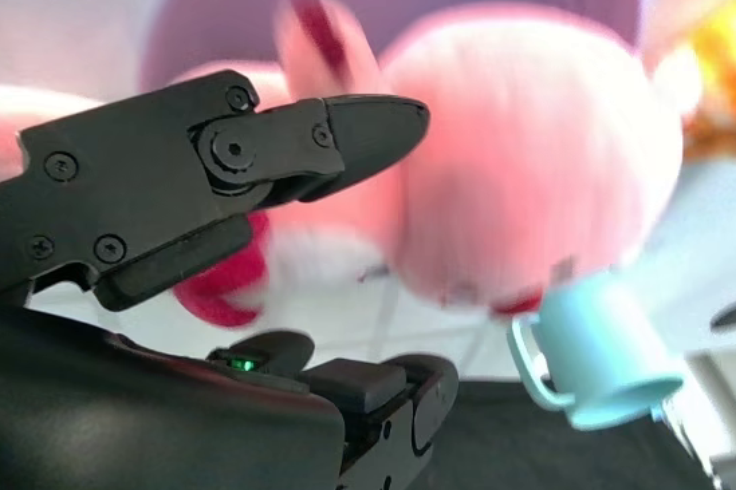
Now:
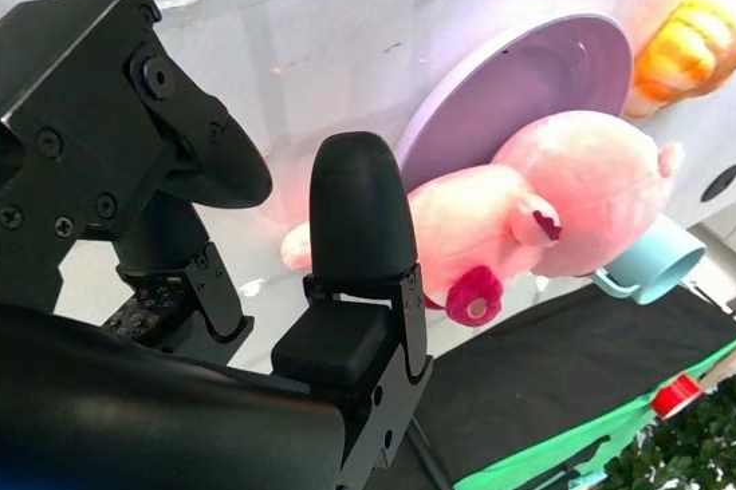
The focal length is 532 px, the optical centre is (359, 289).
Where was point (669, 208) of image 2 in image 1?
[667, 319]
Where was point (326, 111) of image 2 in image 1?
out of view
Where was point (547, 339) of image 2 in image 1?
[490, 426]
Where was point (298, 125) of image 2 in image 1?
out of view
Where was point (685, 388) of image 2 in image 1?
out of view
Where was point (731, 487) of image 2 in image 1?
out of view
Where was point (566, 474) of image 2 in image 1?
out of view
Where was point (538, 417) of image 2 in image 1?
out of view
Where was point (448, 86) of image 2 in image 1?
out of view
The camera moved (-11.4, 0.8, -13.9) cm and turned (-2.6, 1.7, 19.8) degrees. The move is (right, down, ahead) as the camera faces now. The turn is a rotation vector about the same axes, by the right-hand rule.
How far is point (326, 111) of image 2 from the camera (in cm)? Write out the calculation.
In image 1: out of view, so can't triangulate
Estimated depth ≈ 27.7 cm
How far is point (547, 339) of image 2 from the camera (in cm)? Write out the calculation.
In image 1: (490, 426)
Lens distortion: small
Without the rotation = (490, 426) rotated by (2.6, -1.7, -19.8) degrees = (506, 351)
Disparity in x = 506 − 547 = -41 px
Pixels from centre = 506 − 359 = 147 px
Depth = (focal length × move right − pixels from centre × move ahead) / disparity = (532 × (-11.4) − 147 × (-13.9)) / (-41) = (-6064.8 − (-2043.3)) / (-41) = -4021.5 / (-41) = 98.1 cm
